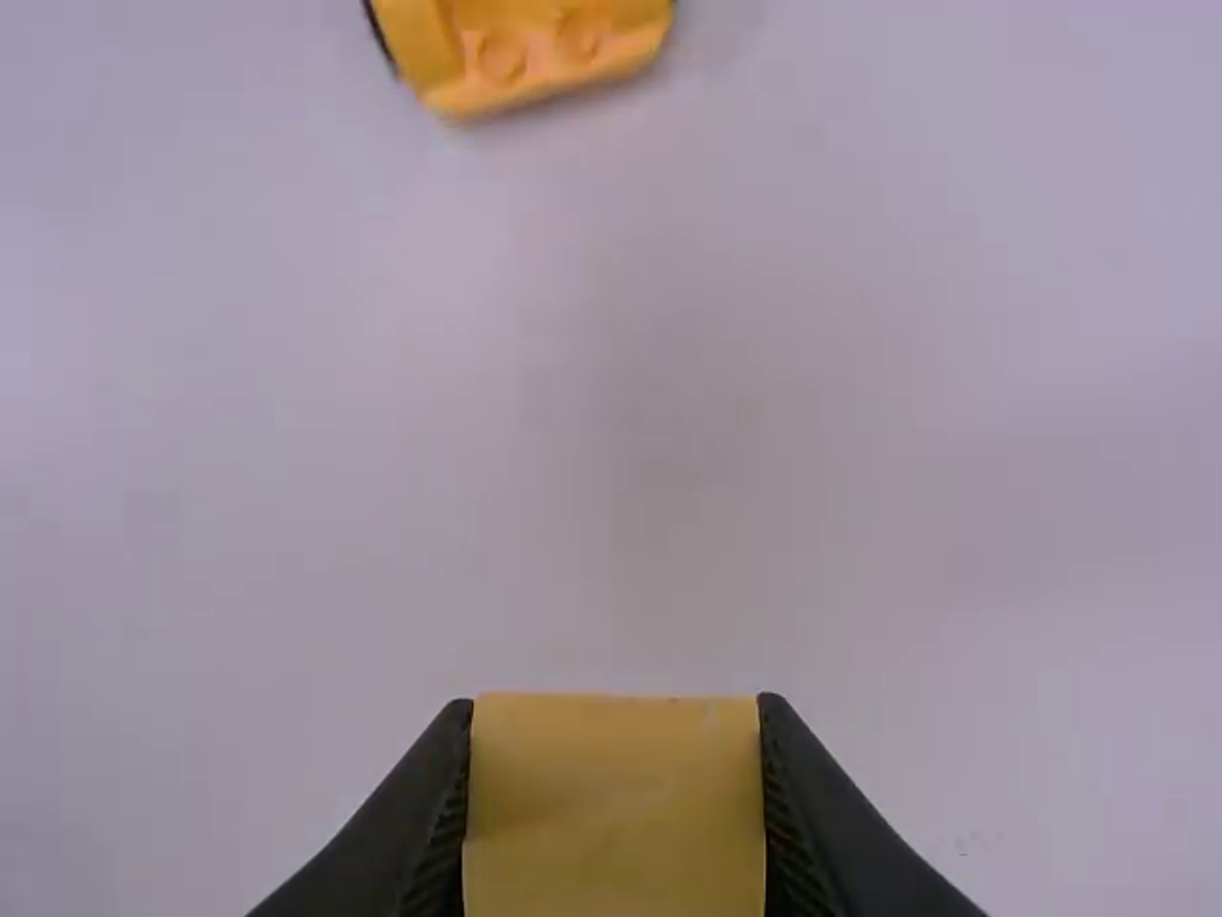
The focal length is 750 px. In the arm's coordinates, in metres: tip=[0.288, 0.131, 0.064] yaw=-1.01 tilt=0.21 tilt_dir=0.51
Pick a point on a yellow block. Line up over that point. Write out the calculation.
Yellow block: pixel (615, 810)
Going straight down, the gripper lands at: (618, 742)
Error right in the picture: about 0.000 m
Error up in the picture: about 0.004 m
Picture right, in the arm's axes = (cos(yaw), sin(yaw)) = (cos(-1.01), sin(-1.01)) = (0.532, -0.847)
Picture up, in the arm's axes = (-sin(yaw), cos(yaw)) = (0.847, 0.532)
Move = error right * picture right + error up * picture up = 0.000 * (0.532, -0.847) + 0.004 * (0.847, 0.532) = (0.003, 0.002) m
Target = tip + move = (0.288, 0.131) + (0.003, 0.002) = (0.291, 0.133) m
Length of the move = sqrt(0.003^2 + 0.002^2) = 0.004 m
Lined up to begin with (within 0.02 m)? 0.004 < 0.02, so yes
